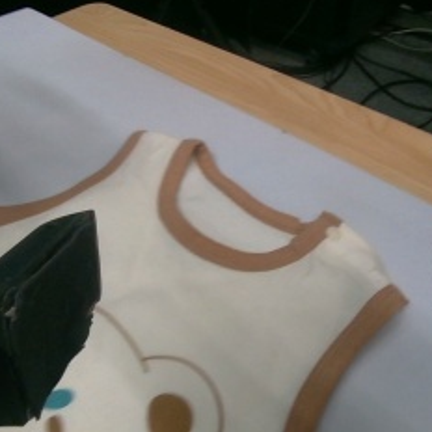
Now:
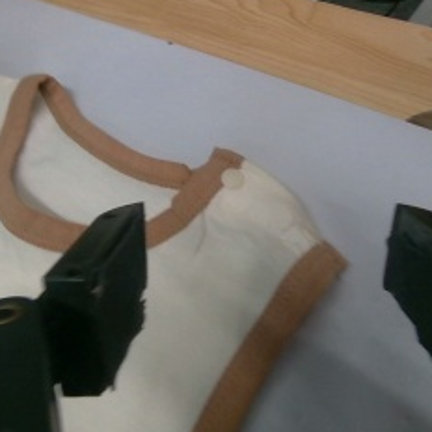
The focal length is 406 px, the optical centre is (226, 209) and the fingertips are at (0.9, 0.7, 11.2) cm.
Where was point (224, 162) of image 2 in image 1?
[328, 221]
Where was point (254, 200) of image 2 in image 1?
[348, 249]
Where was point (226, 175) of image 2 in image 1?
[329, 230]
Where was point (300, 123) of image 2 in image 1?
[379, 204]
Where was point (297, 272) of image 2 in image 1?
[376, 299]
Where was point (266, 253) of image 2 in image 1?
[356, 284]
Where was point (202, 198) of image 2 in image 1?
[312, 242]
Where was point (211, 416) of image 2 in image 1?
[305, 396]
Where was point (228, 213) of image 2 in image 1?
[329, 255]
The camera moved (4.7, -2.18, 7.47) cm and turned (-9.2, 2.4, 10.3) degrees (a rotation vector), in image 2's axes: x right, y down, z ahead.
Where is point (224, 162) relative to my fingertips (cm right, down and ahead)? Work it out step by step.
Same point in image 1: (328, 221)
Lens distortion: small
Corrected for the turn = (328, 221) rotated by (9.2, -2.4, -10.3) degrees = (306, 139)
Parallax in x = 306 − 224 = 82 px
Pixels from centre = 306 − 226 = 80 px
Depth = (focal length × move right − pixels from centre × move ahead) ÷ parallax = (406 × 4.7 − 80 × 7.47) ÷ 82 = (1908.2 − 597.6) ÷ 82 = 1310.6 ÷ 82 = 16.0 cm
Right of the camera = (x − centre x) × depth ÷ focal length = (224 − 226) × 16.0 ÷ 406 = -0.1 cm
Down from the camera = (y − centre y) × depth ÷ focal length = (162 − 209) × 16.0 ÷ 406 = -1.9 cm
From the fingertips = (right, down, depth) − fingertips = (-0.1, -1.9, 16.0) − (0.9, 0.7, 11.2) = (-1.0, -2.6, 4.8) cm
Between the fingers? no
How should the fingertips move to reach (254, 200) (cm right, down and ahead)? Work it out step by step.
Same point in image 1: (348, 249)
Lens distortion: small
Corrected for the turn = (348, 249) rotated by (9.2, -2.4, -10.3) degrees = (329, 163)
Parallax in x = 329 − 254 = 75 px
Pixels from centre = 329 − 226 = 103 px
Depth = (focal length × move right − pixels from centre × move ahead) ÷ parallax = (406 × 4.7 − 103 × 7.47) ÷ 75 = (1908.2 − 769.41) ÷ 75 = 1138.79 ÷ 75 = 15.2 cm
Right of the camera = (x − centre x) × depth ÷ focal length = (254 − 226) × 15.2 ÷ 406 = 1.0 cm
Down from the camera = (y − centre y) × depth ÷ focal length = (200 − 209) × 15.2 ÷ 406 = -0.3 cm
From the fingertips = (right, down, depth) − fingertips = (1.0, -0.3, 15.2) − (0.9, 0.7, 11.2) = (0.1, -1.0, 4.0) cm
Between the fingers? no
